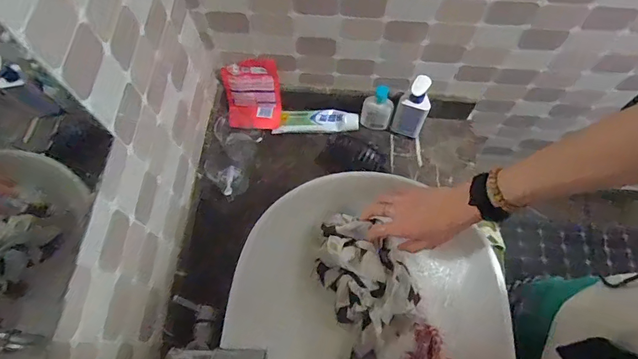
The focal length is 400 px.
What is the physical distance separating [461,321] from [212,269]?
43.8 cm

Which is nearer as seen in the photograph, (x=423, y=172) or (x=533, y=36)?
(x=533, y=36)

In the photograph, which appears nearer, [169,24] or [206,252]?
[169,24]

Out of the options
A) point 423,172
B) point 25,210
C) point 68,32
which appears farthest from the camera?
point 423,172

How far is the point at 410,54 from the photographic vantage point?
0.730 m

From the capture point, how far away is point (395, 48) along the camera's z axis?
72.0cm

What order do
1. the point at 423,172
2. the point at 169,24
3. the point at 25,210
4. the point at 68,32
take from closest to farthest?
the point at 68,32 → the point at 169,24 → the point at 25,210 → the point at 423,172

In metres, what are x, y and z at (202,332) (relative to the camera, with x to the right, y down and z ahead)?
(-0.183, 0.239, 0.631)

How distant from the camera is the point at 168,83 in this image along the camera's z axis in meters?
0.619

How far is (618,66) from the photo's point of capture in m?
0.704

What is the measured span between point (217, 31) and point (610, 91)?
741 millimetres

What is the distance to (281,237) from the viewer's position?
2.229ft

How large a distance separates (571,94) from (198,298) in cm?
80.4

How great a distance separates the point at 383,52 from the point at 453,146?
0.268m

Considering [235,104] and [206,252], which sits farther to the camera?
[235,104]

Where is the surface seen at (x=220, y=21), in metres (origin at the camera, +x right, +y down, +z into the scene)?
(-0.168, -0.270, 0.688)

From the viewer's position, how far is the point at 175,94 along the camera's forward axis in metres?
0.633

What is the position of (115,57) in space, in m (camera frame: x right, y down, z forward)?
(-0.239, -0.143, 0.474)

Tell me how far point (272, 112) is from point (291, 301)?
398 mm

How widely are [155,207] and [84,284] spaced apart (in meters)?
0.181

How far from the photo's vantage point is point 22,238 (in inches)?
26.82

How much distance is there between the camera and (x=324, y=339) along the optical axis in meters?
0.673

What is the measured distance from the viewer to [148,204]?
1.892ft
